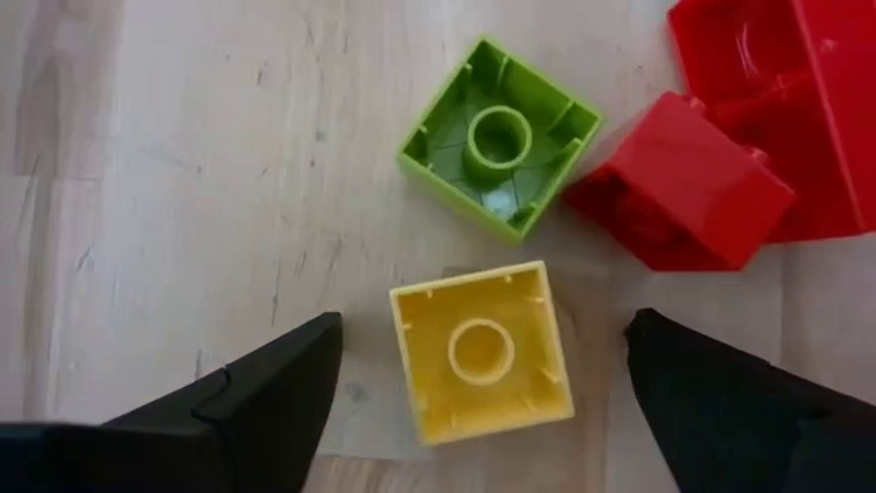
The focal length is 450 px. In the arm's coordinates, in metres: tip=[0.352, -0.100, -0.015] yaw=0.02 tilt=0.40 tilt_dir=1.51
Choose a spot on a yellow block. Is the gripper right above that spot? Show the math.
Yellow block: at (481, 349)
Spot straight below the gripper: (482, 328)
Offset right in the picture ~ -0.003 m
Offset up in the picture ~ -0.002 m
Picture right, in the arm's axes = (cos(yaw), sin(yaw)) = (cos(0.02), sin(0.02)) = (1.000, 0.020)
Picture up, in the arm's axes = (-sin(yaw), cos(yaw)) = (-0.020, 1.000)
Move = offset right * picture right + offset up * picture up = -0.003 * (1.000, 0.020) + (-0.002) * (-0.020, 1.000) = (-0.003, -0.002) m
Goal = tip + move = (0.352, -0.100) + (-0.003, -0.002) = (0.349, -0.102) m
Distance to move = sqrt((-0.003)**2 + (-0.002)**2) = 0.004 m
Lined up (within 0.02 m)? 0.004 < 0.02, so yes
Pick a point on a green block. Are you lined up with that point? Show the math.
Green block: at (500, 138)
Spot straight below the gripper: (482, 328)
Offset right in the picture ~ 0.002 m
Offset up in the picture ~ 0.043 m
Picture right, in the arm's axes = (cos(yaw), sin(yaw)) = (cos(0.02), sin(0.02)) = (1.000, 0.020)
Picture up, in the arm's axes = (-sin(yaw), cos(yaw)) = (-0.020, 1.000)
Move = offset right * picture right + offset up * picture up = 0.002 * (1.000, 0.020) + 0.043 * (-0.020, 1.000) = (0.001, 0.043) m
Goal = tip + move = (0.352, -0.100) + (0.001, 0.043) = (0.353, -0.057) m
Distance to move = sqrt(0.001**2 + 0.043**2) = 0.043 m
Lined up (within 0.02 m)? 0.043 >= 0.02, so no
